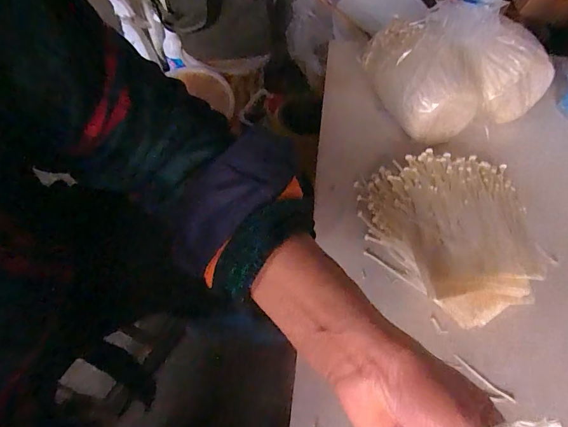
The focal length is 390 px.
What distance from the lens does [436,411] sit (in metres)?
0.18

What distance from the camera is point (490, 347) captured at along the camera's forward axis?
0.33 meters

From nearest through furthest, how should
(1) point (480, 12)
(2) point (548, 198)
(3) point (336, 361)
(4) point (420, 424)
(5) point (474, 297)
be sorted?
(4) point (420, 424) < (3) point (336, 361) < (5) point (474, 297) < (1) point (480, 12) < (2) point (548, 198)

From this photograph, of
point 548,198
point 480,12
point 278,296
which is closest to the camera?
point 278,296

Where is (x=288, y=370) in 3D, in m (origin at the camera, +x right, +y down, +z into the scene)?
(0.010, 0.271, 0.663)

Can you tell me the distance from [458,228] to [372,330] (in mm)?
164

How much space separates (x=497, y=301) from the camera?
312 millimetres

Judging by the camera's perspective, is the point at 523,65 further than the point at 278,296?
Yes

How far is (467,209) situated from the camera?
0.34 m

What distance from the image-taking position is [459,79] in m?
0.38

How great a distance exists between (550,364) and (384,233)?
0.19 metres

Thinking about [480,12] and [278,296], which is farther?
[480,12]

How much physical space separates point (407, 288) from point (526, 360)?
120 millimetres

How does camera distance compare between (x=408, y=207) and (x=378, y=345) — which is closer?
(x=378, y=345)

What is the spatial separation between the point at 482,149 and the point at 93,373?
576 millimetres

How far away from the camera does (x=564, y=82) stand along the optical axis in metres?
0.46

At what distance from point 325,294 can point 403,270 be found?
0.535ft

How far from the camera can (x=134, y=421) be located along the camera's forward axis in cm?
62.2

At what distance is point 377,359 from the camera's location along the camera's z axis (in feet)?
0.68

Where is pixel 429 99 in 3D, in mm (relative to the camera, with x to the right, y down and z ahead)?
(150, -116, 384)

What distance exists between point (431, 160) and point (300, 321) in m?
0.23

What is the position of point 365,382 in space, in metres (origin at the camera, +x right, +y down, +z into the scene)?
(0.046, 0.094, 0.210)

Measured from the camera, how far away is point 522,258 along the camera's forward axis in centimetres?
30.3
